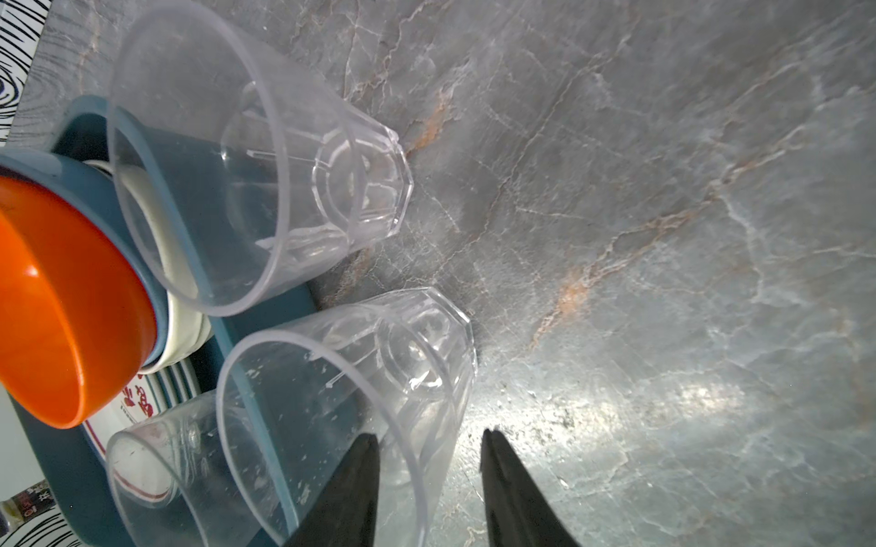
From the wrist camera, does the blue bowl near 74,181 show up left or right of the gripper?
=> left
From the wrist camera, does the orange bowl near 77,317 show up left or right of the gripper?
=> left
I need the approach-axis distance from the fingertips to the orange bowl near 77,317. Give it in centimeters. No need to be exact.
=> 4
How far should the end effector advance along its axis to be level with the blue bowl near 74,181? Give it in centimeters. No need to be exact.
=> 8
